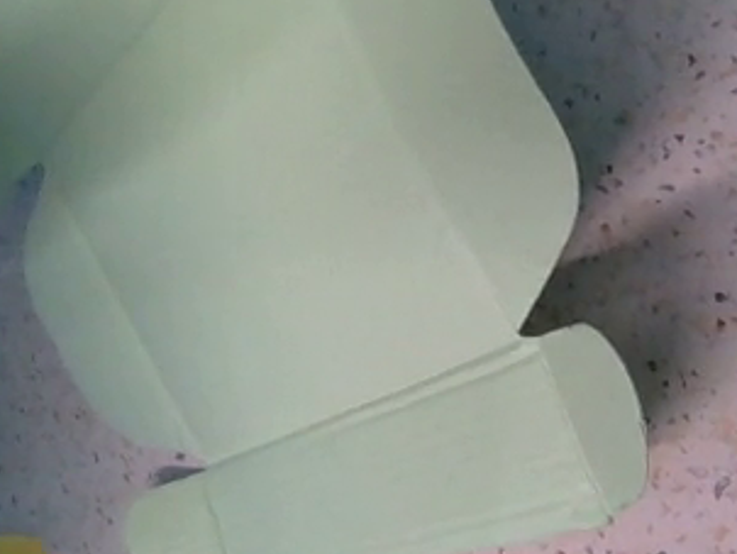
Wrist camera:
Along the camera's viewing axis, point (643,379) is 7.7 inches out.
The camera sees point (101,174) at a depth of 10.8 inches.
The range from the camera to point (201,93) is 8.9 inches.
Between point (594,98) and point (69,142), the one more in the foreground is point (594,98).
